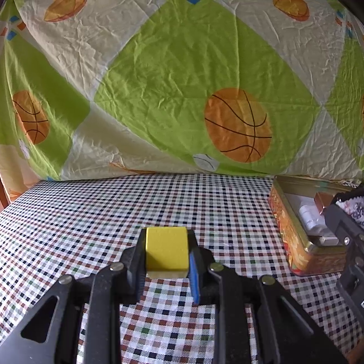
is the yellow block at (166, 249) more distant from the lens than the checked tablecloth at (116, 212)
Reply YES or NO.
NO.
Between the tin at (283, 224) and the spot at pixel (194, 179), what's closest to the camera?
Should be the tin at (283, 224).
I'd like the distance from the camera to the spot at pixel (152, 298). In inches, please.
5.7in.
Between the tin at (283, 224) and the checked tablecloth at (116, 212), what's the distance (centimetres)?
Looks like 28.0cm.
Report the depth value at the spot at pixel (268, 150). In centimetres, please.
It's about 34.8cm away.
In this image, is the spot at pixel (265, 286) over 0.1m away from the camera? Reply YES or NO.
NO.
